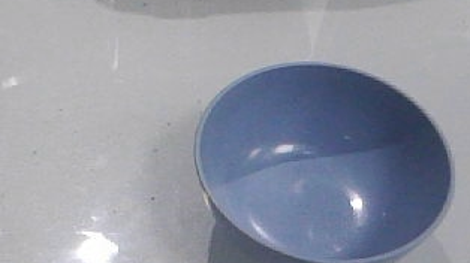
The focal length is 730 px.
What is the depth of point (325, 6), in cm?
54.1
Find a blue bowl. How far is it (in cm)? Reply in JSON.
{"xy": [322, 163], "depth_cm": 44.3}
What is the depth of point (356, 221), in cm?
42.3
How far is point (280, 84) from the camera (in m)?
0.429
